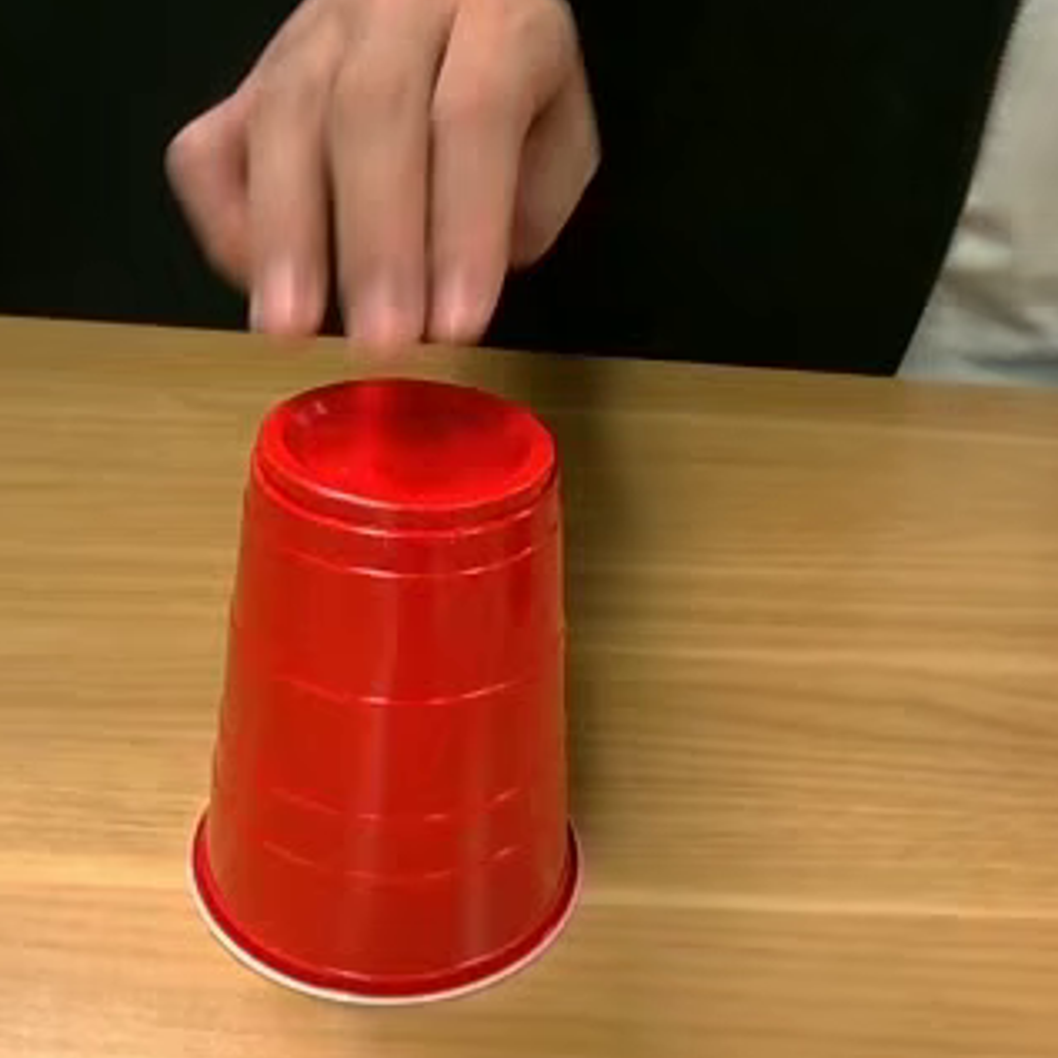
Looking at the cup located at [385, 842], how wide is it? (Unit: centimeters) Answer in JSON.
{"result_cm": 7.1}
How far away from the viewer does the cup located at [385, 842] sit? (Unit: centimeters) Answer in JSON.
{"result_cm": 26.0}
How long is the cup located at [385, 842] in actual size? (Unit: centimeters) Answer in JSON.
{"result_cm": 13.2}
